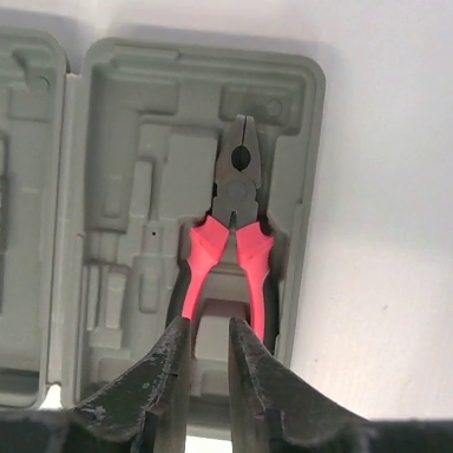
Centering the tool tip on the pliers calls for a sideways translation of 1.4cm right.
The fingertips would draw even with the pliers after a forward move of 9.4cm.
